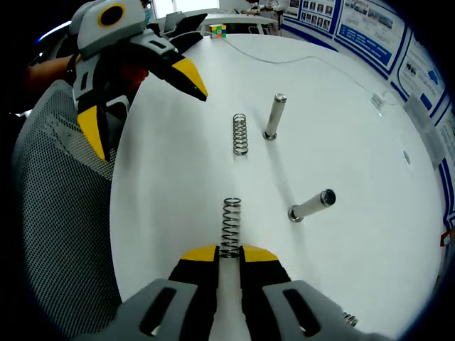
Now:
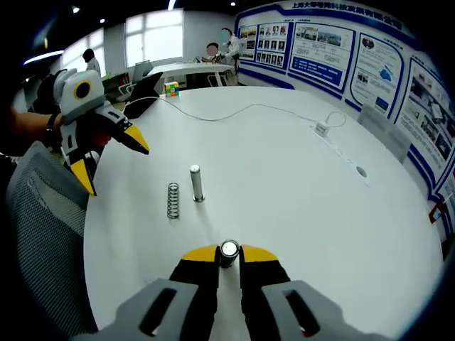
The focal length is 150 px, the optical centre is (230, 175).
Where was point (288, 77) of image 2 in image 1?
[334, 42]
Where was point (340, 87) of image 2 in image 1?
[387, 68]
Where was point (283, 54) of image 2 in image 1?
[330, 19]
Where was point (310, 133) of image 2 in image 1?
[367, 101]
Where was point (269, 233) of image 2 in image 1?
[339, 191]
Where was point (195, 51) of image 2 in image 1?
[233, 3]
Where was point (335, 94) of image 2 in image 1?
[382, 73]
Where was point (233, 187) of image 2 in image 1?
[305, 133]
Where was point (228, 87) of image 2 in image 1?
[278, 37]
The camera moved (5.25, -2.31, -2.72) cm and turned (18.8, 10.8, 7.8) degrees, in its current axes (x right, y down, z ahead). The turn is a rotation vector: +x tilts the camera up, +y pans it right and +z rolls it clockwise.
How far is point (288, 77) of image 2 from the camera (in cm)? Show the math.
Match in image 1: (334, 42)
Lens distortion: too large to triangulate
Estimated depth ≈ 218.6 cm
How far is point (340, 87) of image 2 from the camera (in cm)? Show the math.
Match in image 1: (387, 68)
Lens distortion: too large to triangulate
Estimated depth ≈ 137.4 cm
